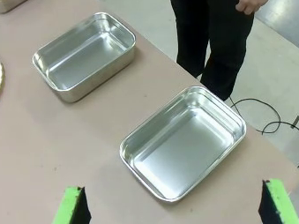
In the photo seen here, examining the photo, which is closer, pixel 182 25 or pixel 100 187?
pixel 100 187

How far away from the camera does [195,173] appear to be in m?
0.516

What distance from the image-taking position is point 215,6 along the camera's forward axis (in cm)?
95.7

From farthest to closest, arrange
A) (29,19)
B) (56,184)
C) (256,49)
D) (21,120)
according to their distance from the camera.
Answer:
(256,49) → (29,19) → (21,120) → (56,184)

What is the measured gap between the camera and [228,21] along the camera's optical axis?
99.6cm

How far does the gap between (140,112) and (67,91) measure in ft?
0.448

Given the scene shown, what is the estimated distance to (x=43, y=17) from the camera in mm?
718

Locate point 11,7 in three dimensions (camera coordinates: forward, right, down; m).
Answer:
(0.731, -0.354, -0.263)

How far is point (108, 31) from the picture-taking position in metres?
0.644

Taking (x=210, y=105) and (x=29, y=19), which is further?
(x=29, y=19)

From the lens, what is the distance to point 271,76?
1.685m

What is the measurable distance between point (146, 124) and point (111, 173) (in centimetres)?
10.2

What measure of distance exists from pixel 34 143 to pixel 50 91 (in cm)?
11.4

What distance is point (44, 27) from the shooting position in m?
0.701

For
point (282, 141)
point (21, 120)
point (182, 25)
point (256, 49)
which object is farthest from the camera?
point (256, 49)

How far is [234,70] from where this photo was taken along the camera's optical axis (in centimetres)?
127.4

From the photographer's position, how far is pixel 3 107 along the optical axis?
598 millimetres

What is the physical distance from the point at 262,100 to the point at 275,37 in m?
0.497

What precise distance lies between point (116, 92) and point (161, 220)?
0.835ft

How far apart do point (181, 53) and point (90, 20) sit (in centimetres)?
84.1

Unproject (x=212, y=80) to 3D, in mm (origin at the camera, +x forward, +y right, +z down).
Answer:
(1360, 275, -135)

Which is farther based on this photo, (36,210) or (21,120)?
(21,120)

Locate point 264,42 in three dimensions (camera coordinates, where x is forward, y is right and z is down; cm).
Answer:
(181.1, 69.7, -41.6)
